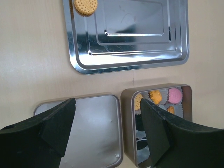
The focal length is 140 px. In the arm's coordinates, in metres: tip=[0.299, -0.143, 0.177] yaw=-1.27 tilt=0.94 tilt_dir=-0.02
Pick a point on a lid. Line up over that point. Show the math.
Lid: at (94, 133)
Where the gripper would land: (81, 92)
Offset right in the image ~ 0.030 m
Offset up in the image ~ -0.096 m
Image right, in the arm's axes = (cos(yaw), sin(yaw)) = (cos(-1.27), sin(-1.27)) = (0.296, -0.955)
Image up, in the arm's axes = (-sin(yaw), cos(yaw)) = (0.955, 0.296)
Move = offset right * image right + offset up * image up = 0.030 * (0.296, -0.955) + (-0.096) * (0.955, 0.296) = (-0.083, -0.057) m
Target = tip + move = (0.299, -0.143) + (-0.083, -0.057) = (0.216, -0.200) m
Distance to move = sqrt((-0.083)**2 + (-0.057)**2) = 0.101 m
Lined up to begin with (within 0.02 m)? 0.101 >= 0.02, so no
